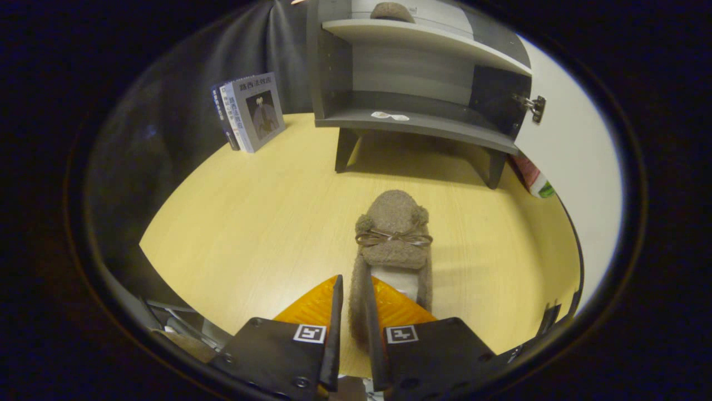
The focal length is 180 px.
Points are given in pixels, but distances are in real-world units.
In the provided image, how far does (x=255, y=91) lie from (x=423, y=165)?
1.558 ft

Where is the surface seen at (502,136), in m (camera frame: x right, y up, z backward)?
(0.278, 0.160, -0.247)

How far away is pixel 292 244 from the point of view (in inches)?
9.99

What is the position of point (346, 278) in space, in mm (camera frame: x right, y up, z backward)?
(-17, -109, -226)

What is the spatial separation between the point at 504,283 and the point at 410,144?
41.0 cm

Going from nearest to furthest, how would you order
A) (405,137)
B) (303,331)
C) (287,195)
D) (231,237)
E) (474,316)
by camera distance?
1. (303,331)
2. (474,316)
3. (231,237)
4. (287,195)
5. (405,137)

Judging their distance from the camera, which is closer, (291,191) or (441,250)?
(441,250)

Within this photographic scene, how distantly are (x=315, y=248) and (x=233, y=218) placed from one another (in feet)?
0.561

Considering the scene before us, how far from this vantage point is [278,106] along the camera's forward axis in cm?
43.1

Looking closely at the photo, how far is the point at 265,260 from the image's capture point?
234mm

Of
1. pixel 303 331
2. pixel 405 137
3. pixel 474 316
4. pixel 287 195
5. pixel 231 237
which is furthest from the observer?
pixel 405 137

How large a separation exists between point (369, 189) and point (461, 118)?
0.262 metres

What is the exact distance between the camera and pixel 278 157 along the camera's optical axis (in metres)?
0.395

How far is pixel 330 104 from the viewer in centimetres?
25.5

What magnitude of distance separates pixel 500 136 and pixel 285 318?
1.367 ft

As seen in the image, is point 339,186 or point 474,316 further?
point 339,186

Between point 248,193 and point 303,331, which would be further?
point 248,193

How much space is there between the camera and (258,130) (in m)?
0.402

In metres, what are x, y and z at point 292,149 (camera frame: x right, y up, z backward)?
(-0.168, 0.167, -0.415)

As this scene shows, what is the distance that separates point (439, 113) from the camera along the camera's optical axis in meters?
0.297

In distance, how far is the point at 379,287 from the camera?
0.123m

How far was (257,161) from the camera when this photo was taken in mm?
387

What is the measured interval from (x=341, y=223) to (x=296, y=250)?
0.085m
